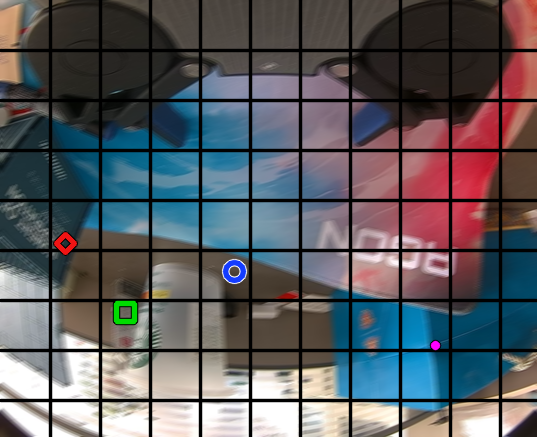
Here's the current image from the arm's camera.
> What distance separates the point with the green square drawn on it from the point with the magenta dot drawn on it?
41.6 centimetres
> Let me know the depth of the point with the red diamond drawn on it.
16.3 centimetres
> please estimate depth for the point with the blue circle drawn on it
33.2 centimetres
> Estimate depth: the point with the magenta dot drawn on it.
13.8 centimetres
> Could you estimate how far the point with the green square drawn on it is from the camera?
33.1 centimetres
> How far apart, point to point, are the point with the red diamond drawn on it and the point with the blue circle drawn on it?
22.1 centimetres
